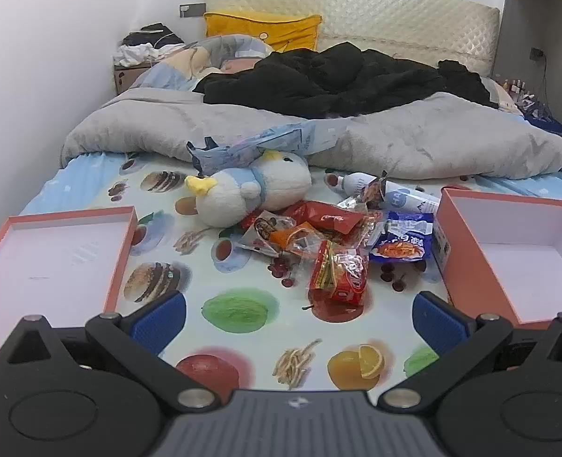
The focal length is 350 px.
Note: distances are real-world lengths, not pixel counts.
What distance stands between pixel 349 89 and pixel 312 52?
0.255m

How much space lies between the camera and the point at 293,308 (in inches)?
19.40

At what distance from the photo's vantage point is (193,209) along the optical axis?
26.66 inches

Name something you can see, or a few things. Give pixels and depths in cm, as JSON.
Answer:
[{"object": "yellow beak", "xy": [270, 155], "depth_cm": 64.5}, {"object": "fruit-and-food print sheet", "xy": [245, 307], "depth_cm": 49.0}]

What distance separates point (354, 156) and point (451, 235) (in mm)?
330

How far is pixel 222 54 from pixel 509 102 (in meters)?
1.465

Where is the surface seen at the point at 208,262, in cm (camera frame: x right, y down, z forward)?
(-11.9, 5.6, 56.2)

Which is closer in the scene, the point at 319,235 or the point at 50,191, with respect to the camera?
the point at 319,235

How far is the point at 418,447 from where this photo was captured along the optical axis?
4.6 centimetres

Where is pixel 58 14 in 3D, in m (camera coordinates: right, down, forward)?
(-0.970, -0.887, 1.055)

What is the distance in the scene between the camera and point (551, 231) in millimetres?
581

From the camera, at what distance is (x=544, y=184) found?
0.815m

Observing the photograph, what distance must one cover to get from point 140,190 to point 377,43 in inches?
66.61

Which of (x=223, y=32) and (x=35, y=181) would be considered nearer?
(x=35, y=181)

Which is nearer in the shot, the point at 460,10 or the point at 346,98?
the point at 346,98

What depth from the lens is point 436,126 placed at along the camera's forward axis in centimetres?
86.8

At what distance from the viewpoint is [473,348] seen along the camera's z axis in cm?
7.4

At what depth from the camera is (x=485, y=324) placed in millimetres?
87
